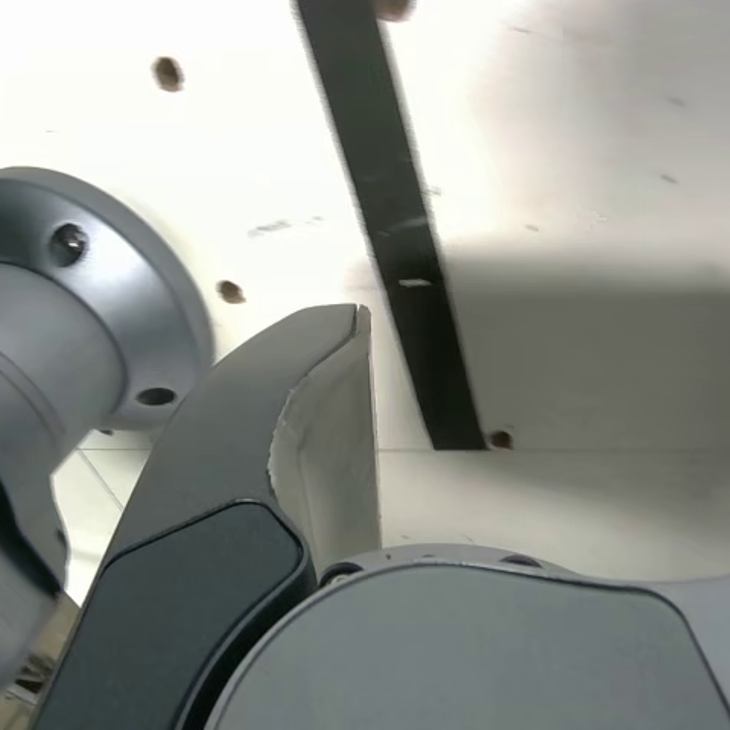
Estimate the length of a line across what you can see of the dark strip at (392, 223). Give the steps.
True size ≈ 1.9 cm
Opposite edges: (365, 232), (427, 213)
Size in the image = √((427 − 365)² + (232 − 213)²) = 65 px
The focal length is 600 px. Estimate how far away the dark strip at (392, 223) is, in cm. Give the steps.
Distance from the camera = focal length × true size ÷ size in the image = 600 × 1.9 ÷ 65 = 17.5 cm
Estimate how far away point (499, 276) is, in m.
0.166
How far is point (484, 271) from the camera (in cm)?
16.6
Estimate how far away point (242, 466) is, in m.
0.079
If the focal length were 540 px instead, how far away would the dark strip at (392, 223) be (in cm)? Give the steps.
Distance from the camera = focal length × true size ÷ size in the image = 540 × 1.9 ÷ 65 = 15.8 cm
